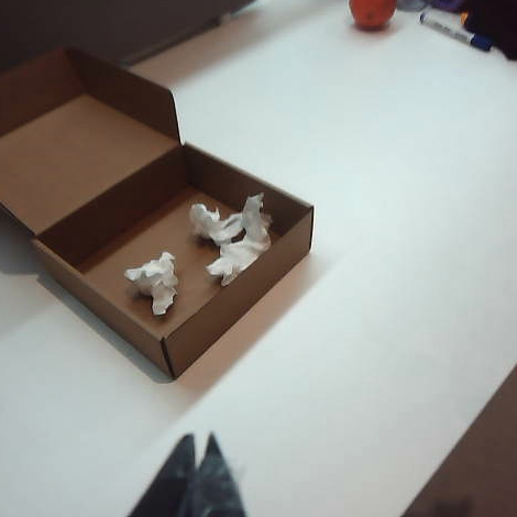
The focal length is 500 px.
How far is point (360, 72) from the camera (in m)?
0.78
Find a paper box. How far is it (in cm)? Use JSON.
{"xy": [217, 330], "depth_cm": 45.2}
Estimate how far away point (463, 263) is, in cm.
51.1
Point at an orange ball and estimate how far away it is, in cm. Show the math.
Location: (371, 8)
Edge pixels: (350, 10), (394, 10)
Span in the image = 394 - 350 = 44 px
Physical span ~ 7.3 cm
Depth = focal length * physical span / span in the image = 500 * 7.3 / 44 = 83.0 cm
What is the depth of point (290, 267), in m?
0.51
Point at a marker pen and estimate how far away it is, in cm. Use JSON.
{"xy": [455, 30], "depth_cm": 84.9}
